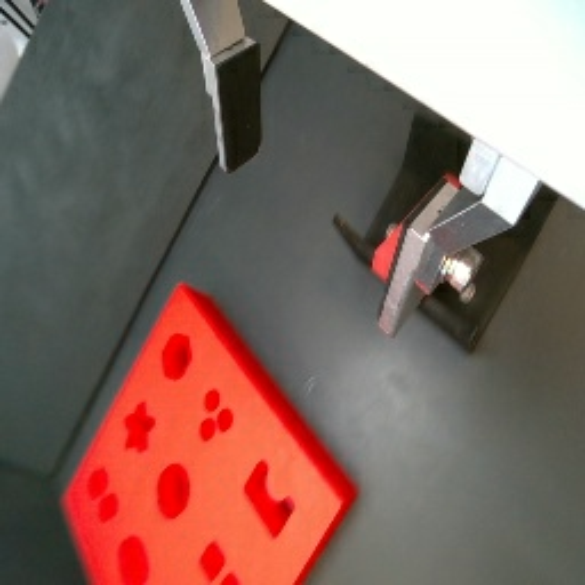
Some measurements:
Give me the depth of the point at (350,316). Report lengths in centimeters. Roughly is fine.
Roughly 34 centimetres.

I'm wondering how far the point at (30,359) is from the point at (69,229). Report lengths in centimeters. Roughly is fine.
14 centimetres or so.

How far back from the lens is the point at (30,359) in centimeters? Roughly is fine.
The depth is 44 centimetres.

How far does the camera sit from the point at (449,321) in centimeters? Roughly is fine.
25 centimetres, roughly.

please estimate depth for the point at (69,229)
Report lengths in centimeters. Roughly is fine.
It's about 42 centimetres away.

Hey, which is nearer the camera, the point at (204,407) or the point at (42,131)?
Pretty sure it's the point at (204,407).

